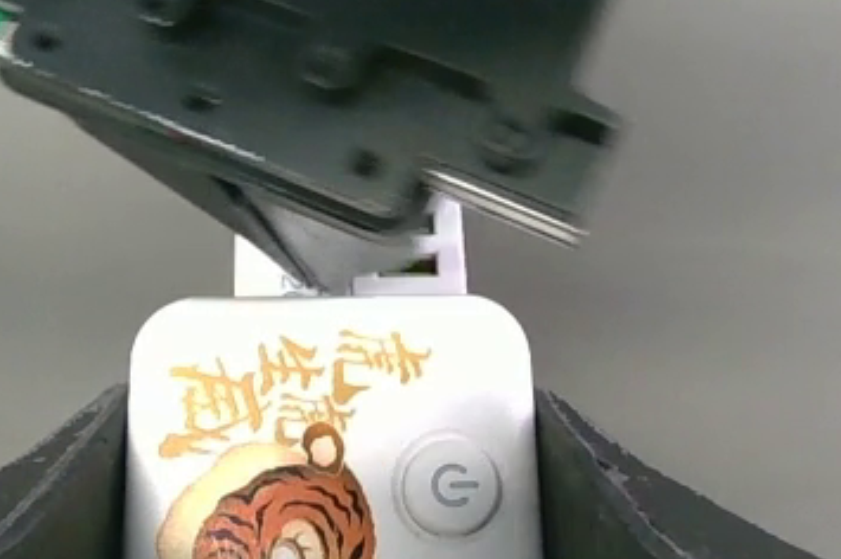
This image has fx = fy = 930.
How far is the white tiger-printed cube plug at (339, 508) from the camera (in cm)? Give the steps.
Physical size ≈ 5.4 cm
Endpoints: (126, 512), (536, 506)
Apparent size = √((536 − 126)² + (512 − 506)²) = 410 px
Distance from the camera = focal length × physical size ÷ apparent size = 930 × 5.4 ÷ 410 = 12.2 cm
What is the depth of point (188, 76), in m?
0.100
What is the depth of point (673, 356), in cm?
22.5
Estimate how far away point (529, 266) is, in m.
0.231
